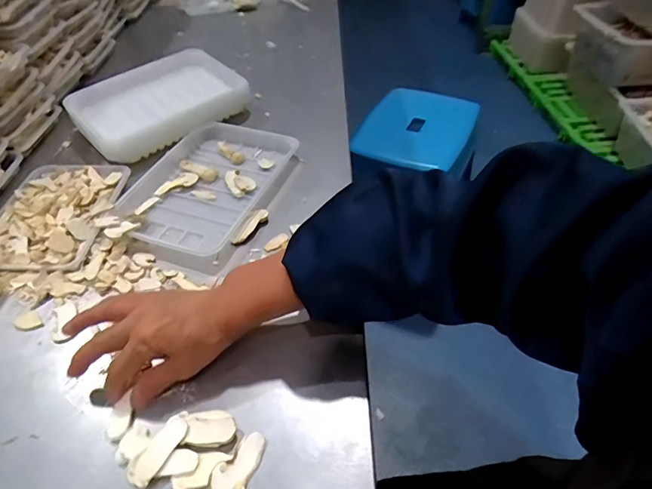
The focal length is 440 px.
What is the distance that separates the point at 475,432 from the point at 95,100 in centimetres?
101.8

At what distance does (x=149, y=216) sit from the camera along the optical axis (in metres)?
0.539

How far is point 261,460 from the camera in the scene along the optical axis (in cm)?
34.7

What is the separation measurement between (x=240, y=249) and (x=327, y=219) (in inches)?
6.95

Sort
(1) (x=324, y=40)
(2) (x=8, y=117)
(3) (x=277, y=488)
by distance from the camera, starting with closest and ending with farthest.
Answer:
(3) (x=277, y=488)
(2) (x=8, y=117)
(1) (x=324, y=40)

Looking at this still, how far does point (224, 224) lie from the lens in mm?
522

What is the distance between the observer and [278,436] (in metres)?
0.361

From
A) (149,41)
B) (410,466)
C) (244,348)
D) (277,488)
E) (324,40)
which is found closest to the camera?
(277,488)

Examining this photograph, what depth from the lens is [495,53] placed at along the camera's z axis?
2.157 m

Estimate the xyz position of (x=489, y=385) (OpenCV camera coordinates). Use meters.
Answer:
(0.380, 0.327, 1.015)

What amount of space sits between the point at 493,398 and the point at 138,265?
86.5 cm

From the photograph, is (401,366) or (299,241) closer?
(299,241)

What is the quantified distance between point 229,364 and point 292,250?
0.422 feet

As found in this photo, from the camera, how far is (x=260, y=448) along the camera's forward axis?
1.150 ft

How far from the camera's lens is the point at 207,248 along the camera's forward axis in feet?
1.631

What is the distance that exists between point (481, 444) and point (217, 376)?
844 millimetres

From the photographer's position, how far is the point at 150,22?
97.0cm

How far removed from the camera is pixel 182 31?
0.924 meters

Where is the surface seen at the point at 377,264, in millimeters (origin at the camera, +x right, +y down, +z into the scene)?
(40, 15, 337)

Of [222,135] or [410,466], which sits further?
[410,466]

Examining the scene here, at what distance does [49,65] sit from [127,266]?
1.441ft

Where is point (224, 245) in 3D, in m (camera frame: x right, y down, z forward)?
(-0.117, 0.001, 0.502)

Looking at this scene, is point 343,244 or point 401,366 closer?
point 343,244
